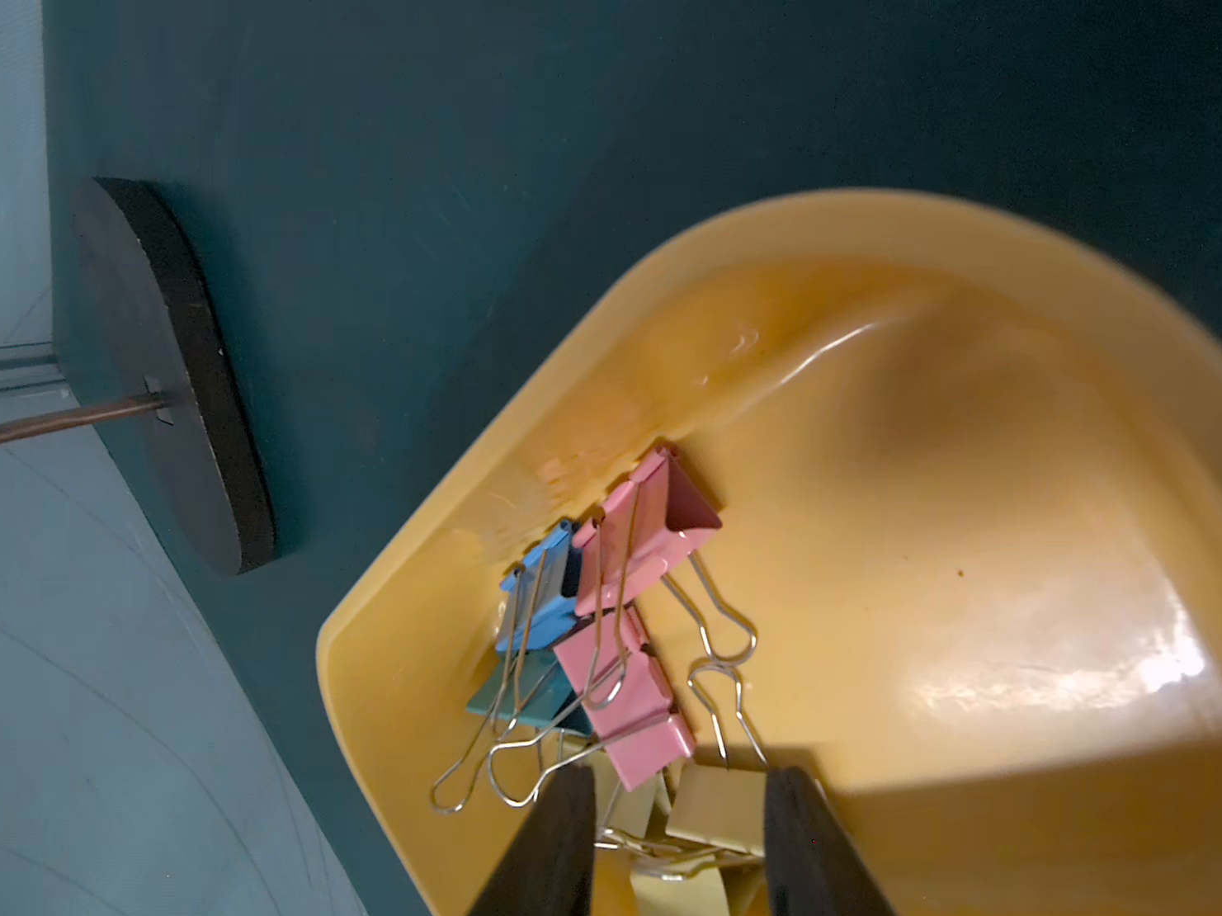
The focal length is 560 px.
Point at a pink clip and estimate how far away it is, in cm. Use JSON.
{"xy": [675, 517], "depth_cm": 14.6}
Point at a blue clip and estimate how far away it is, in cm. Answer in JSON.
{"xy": [554, 559], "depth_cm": 17.9}
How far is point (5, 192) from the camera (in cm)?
36.9
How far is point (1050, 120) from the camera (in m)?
0.097
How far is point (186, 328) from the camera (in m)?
0.289
